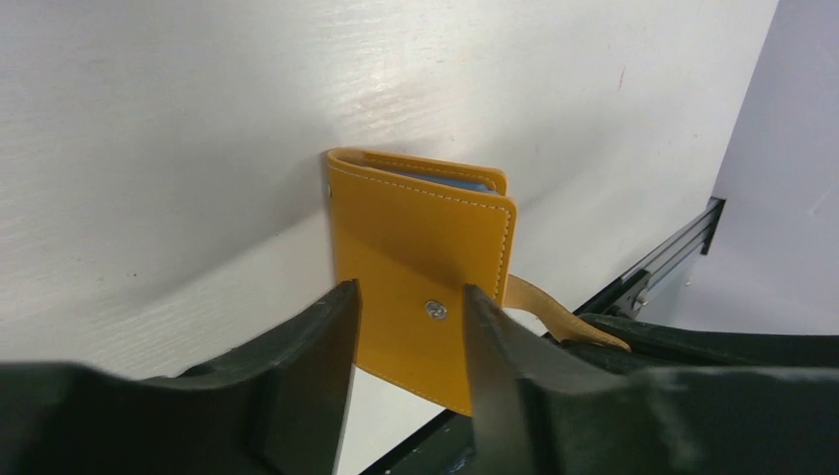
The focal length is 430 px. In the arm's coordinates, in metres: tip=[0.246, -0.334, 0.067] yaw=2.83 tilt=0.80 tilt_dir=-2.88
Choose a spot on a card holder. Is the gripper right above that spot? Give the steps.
Card holder: pixel (423, 212)
Where the gripper would land: (348, 245)
Gap right in the image ≈ 0.014 m
Gap up in the image ≈ 0.020 m
Image right, in the arm's axes = (cos(yaw), sin(yaw)) = (cos(2.83), sin(2.83)) = (-0.952, 0.307)
Image up, in the arm's axes = (-sin(yaw), cos(yaw)) = (-0.307, -0.952)
Move = gap right · image right + gap up · image up = 0.014 · (-0.952, 0.307) + 0.020 · (-0.307, -0.952) = (-0.019, -0.015) m
Target = tip + move = (0.246, -0.334) + (-0.019, -0.015) = (0.227, -0.349) m
Length of the move = √((-0.019)² + (-0.015)²) = 0.024 m
Lined up (within 0.02 m)? 0.024 ≥ 0.02, so no
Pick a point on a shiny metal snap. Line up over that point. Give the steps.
Shiny metal snap: pixel (435, 309)
Where the gripper would land: (348, 245)
Gap right in the image ≈ 0.016 m
Gap up in the image ≈ -0.019 m
Image right, in the arm's axes = (cos(yaw), sin(yaw)) = (cos(2.83), sin(2.83)) = (-0.952, 0.307)
Image up, in the arm's axes = (-sin(yaw), cos(yaw)) = (-0.307, -0.952)
Move = gap right · image right + gap up · image up = 0.016 · (-0.952, 0.307) + (-0.019) · (-0.307, -0.952) = (-0.009, 0.023) m
Target = tip + move = (0.246, -0.334) + (-0.009, 0.023) = (0.237, -0.311) m
Length of the move = √((-0.009)² + 0.023²) = 0.025 m
Lined up before the move (within 0.02 m)? 0.025 ≥ 0.02, so no
